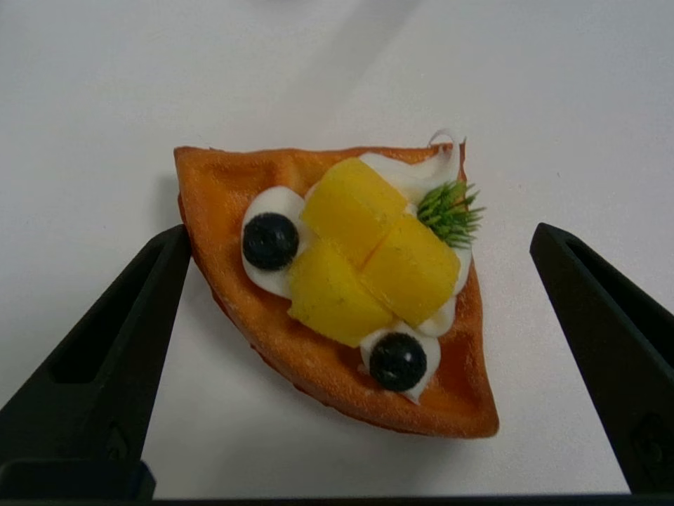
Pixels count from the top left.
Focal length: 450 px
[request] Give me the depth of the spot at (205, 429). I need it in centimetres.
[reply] 13.8
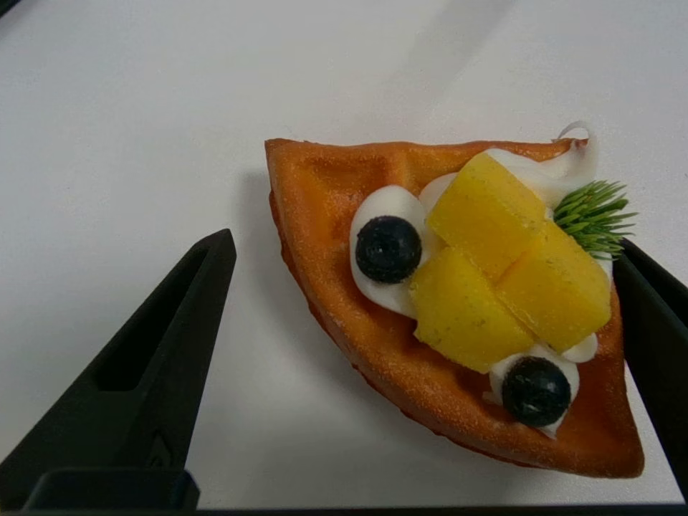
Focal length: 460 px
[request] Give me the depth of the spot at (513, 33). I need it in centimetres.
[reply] 14.8
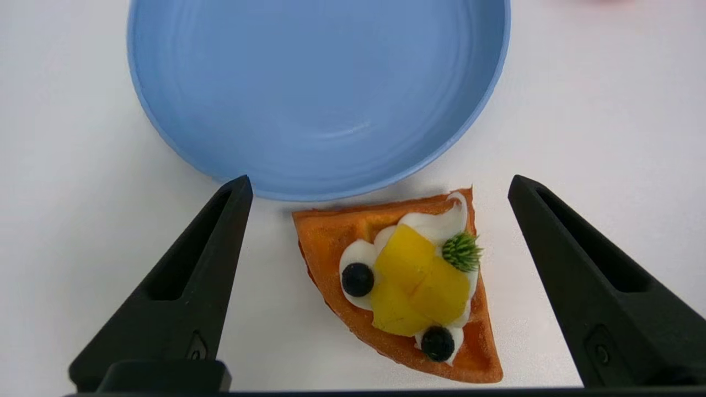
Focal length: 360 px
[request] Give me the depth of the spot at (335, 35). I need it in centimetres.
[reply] 20.8
